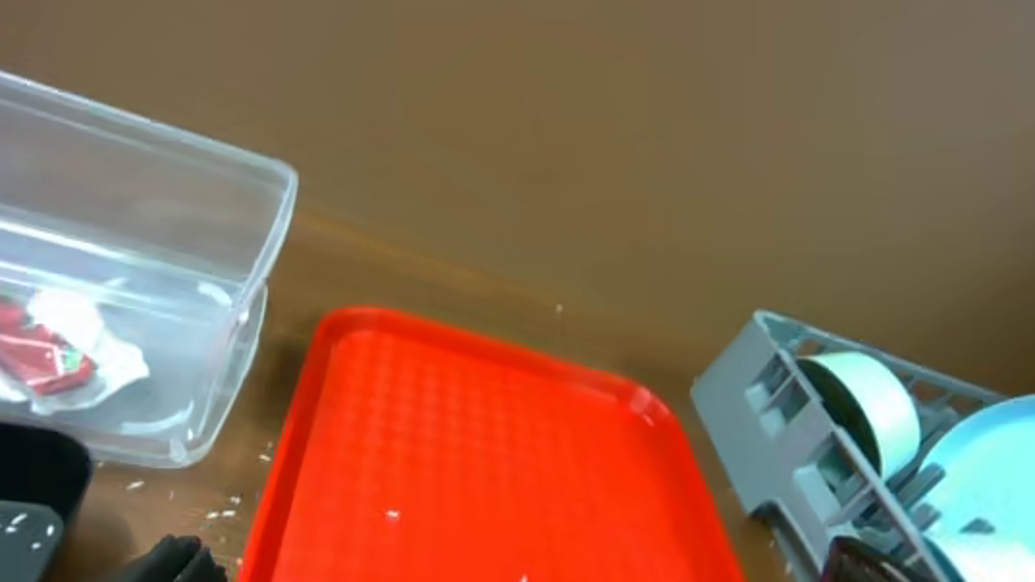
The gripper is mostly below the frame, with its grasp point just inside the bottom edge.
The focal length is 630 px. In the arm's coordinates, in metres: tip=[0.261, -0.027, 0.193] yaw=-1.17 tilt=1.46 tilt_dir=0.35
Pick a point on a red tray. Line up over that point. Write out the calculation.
Red tray: pixel (488, 555)
Spot straight below the gripper: below the picture
Gap right in the picture: about 0.065 m
Gap up in the picture: about 0.174 m
Picture right, in the arm's axes = (cos(yaw), sin(yaw)) = (cos(-1.17), sin(-1.17)) = (0.390, -0.921)
Picture up, in the arm's axes = (-sin(yaw), cos(yaw)) = (0.921, 0.390)
Move = gap right * picture right + gap up * picture up = 0.065 * (0.390, -0.921) + 0.174 * (0.921, 0.390) = (0.186, 0.008) m
Goal = tip + move = (0.261, -0.027) + (0.186, 0.008) = (0.447, -0.019) m
Length of the move = sqrt(0.186^2 + 0.008^2) = 0.186 m
Lined up before the move (within 0.02 m)? 0.186 >= 0.02, so no
